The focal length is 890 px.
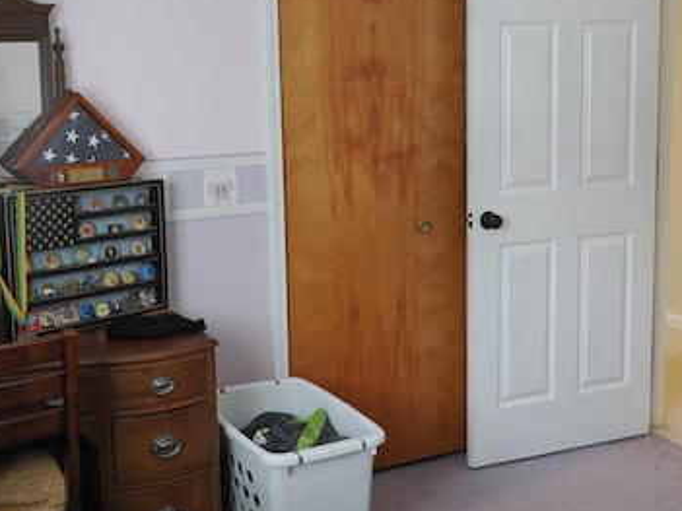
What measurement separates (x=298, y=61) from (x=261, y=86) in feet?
0.51

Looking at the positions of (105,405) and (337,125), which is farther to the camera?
(337,125)

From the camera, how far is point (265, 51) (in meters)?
2.88

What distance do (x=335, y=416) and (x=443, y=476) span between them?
68cm

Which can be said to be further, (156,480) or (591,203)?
(591,203)

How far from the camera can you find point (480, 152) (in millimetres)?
3151

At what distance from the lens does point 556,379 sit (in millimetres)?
3442

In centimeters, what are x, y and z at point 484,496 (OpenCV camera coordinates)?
(48, 81, 315)

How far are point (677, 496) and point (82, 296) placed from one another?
2085mm

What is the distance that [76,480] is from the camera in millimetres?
2070

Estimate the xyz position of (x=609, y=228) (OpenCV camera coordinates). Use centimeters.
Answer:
(100, -11, 343)

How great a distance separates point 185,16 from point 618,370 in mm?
2127

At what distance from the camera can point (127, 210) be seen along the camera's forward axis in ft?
8.55

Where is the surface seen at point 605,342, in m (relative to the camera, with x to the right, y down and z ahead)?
(1.00, 0.33, 3.52)

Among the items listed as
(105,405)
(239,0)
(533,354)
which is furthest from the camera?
(533,354)

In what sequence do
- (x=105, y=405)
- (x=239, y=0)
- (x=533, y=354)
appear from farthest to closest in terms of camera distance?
(x=533, y=354), (x=239, y=0), (x=105, y=405)

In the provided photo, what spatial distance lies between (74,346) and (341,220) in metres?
1.33

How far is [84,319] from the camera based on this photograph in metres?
2.52

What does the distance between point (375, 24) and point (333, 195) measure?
1.99ft

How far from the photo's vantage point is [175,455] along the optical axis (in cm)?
242

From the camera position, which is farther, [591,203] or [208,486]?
[591,203]

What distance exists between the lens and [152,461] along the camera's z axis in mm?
2384

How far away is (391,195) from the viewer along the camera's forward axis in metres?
3.18
